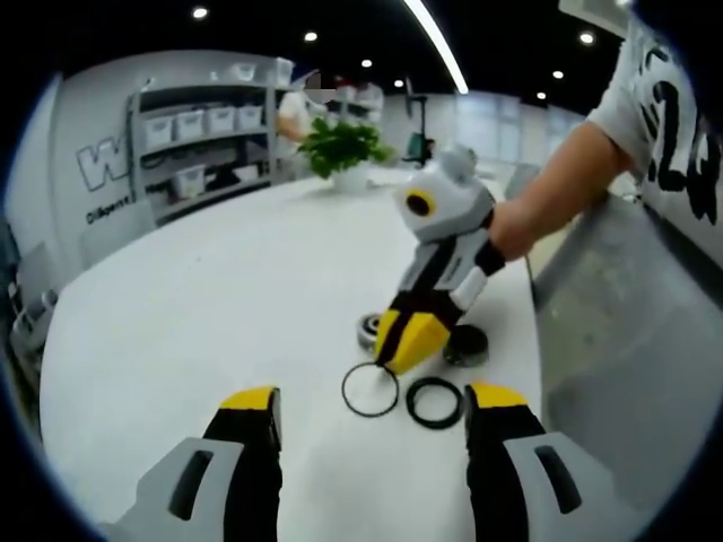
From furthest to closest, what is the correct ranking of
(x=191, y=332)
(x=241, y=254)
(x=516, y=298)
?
(x=241, y=254)
(x=516, y=298)
(x=191, y=332)

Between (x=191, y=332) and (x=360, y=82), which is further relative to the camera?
(x=360, y=82)

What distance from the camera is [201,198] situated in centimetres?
167.9

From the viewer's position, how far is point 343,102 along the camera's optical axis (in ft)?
9.431

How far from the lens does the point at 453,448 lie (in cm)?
13.1

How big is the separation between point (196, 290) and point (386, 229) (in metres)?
0.393

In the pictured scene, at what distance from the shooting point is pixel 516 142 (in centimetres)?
350.6

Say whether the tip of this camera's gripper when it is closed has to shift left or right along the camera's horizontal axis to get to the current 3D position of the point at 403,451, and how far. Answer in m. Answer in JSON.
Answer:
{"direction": "right", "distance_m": 0.021}

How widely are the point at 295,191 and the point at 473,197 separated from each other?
3.253ft

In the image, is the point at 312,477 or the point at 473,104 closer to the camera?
the point at 312,477

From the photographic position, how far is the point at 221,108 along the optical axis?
1439 millimetres

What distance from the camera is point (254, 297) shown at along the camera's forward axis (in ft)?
0.971

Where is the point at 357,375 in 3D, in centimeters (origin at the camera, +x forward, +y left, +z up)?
(19.6, 1.0, -8.5)

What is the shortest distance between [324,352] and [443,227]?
16.0 cm

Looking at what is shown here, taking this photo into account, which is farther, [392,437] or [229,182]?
[229,182]

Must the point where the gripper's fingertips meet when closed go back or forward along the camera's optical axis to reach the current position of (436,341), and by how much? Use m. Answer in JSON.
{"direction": "forward", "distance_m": 0.053}

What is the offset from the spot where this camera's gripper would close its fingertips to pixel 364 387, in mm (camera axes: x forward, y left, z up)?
(69, 7, -33)

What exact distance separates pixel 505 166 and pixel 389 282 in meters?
4.931

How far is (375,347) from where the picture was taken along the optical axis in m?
0.190

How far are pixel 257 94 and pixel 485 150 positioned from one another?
13.490 feet

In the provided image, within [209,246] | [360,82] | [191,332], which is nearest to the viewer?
[191,332]

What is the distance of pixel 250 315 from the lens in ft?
0.863

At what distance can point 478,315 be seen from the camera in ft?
0.854

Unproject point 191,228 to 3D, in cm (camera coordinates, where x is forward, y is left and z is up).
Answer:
(62.5, 58.6, 16.2)

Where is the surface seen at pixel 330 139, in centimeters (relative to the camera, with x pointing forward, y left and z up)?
(74.5, 13.6, 49.0)

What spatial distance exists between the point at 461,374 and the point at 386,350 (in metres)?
0.074

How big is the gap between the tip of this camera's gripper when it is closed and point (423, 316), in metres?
0.071
